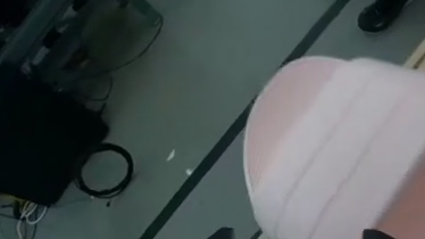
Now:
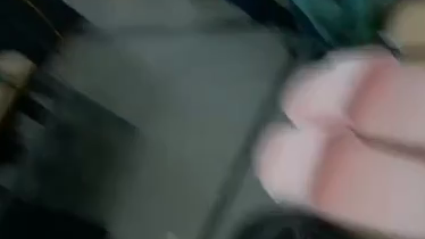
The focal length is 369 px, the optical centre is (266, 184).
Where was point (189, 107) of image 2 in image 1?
[222, 3]
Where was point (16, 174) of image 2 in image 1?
[13, 37]
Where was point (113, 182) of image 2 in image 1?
[122, 71]
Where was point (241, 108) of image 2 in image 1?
[281, 18]
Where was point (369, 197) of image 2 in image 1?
out of view
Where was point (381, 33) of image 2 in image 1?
out of view
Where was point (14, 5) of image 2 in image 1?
out of view
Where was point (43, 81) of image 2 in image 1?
out of view
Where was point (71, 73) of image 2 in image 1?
out of view
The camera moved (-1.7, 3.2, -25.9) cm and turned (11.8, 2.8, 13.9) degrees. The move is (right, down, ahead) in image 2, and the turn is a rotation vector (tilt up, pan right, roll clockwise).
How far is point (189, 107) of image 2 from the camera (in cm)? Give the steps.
In image 1: (222, 3)
Lens distortion: small
Without the rotation = (222, 3) rotated by (-11.8, -2.8, -13.9) degrees = (177, 104)
Shift in x = 177 - 189 = -12 px
Pixels from centre = 177 - 266 = -89 px
Depth = (focal length · move right - pixels from centre · move ahead) / shift = (369 · (-1.7) - (-89) · (-25.9)) / (-12) = (-627.3 - 2305.1) / (-12) = -2932.4 / (-12) = 244.4 cm
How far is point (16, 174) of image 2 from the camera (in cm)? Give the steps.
In image 1: (13, 37)
Lens distortion: small
Without the rotation = (13, 37) rotated by (-11.8, -2.8, -13.9) degrees = (-22, 180)
Shift in x = -22 - 16 = -38 px
Pixels from centre = -22 - 266 = -288 px
Depth = (focal length · move right - pixels from centre · move ahead) / shift = (369 · (-1.7) - (-288) · (-25.9)) / (-38) = (-627.3 - 7459.2) / (-38) = -8086.5 / (-38) = 212.8 cm
